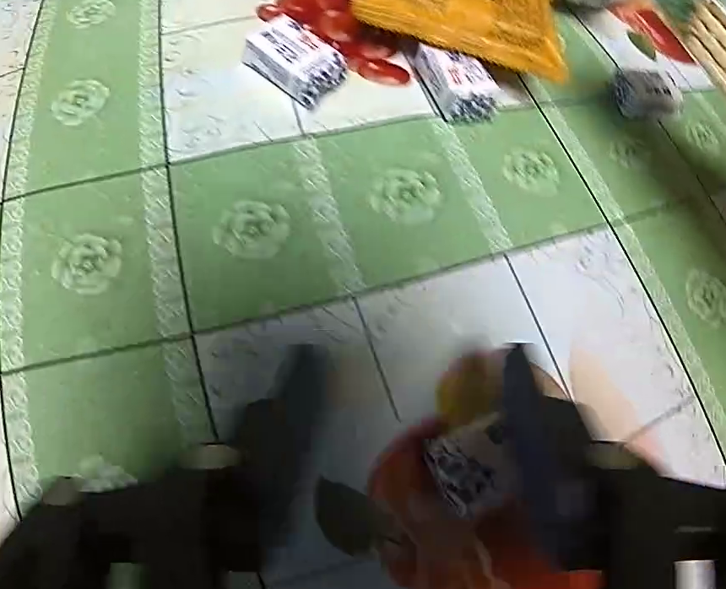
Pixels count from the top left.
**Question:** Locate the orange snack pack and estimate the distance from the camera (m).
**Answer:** x=460, y=11, 0.16 metres

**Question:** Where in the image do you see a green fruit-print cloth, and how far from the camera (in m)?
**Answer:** x=266, y=218, 0.15 metres

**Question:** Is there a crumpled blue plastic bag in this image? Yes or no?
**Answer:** No.

